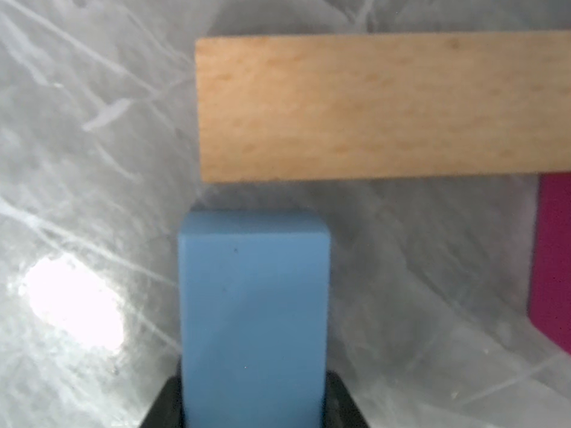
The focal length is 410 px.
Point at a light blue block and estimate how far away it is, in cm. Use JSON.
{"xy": [251, 258], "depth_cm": 7.5}
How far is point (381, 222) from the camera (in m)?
0.09
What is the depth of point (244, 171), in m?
0.07
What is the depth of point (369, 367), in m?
0.10
